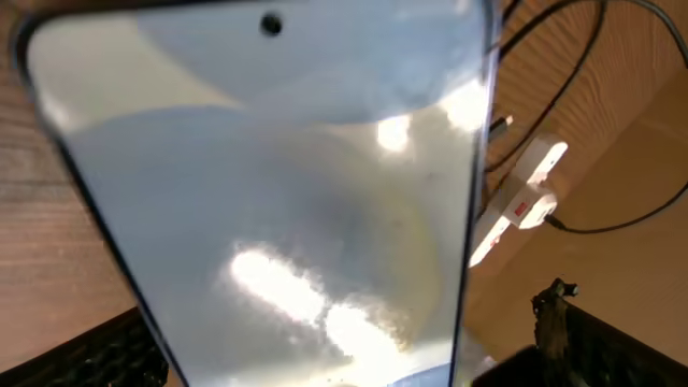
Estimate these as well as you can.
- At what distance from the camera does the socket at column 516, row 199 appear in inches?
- 16.4 inches.
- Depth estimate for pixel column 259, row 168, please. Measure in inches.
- 2.4 inches.
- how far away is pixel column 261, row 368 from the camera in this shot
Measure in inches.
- 3.4 inches.
